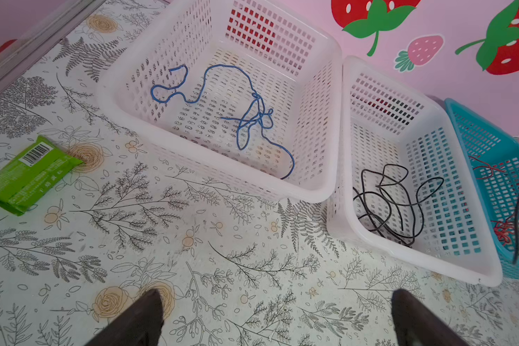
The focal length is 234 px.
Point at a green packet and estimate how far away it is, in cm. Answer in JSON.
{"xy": [25, 174], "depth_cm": 24.2}
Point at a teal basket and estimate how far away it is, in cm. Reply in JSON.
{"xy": [480, 129], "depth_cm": 58.5}
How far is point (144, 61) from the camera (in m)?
0.267
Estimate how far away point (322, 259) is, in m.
0.347
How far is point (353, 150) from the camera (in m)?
0.478
